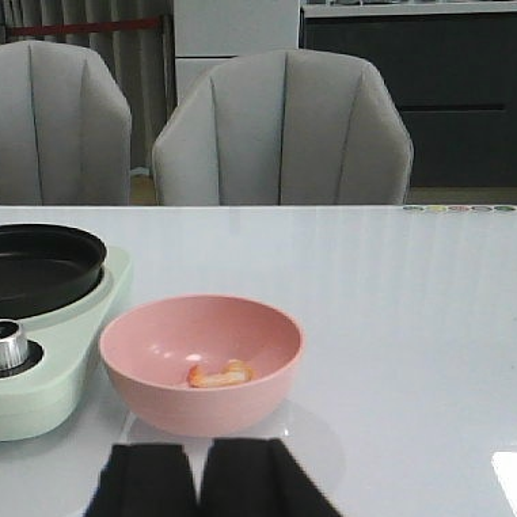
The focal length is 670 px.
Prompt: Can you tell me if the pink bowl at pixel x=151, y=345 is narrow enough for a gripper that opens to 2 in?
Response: no

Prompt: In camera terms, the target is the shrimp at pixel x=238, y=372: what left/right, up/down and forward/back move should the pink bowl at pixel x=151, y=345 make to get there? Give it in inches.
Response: 2.3 to the right, 0.7 down, 0.8 back

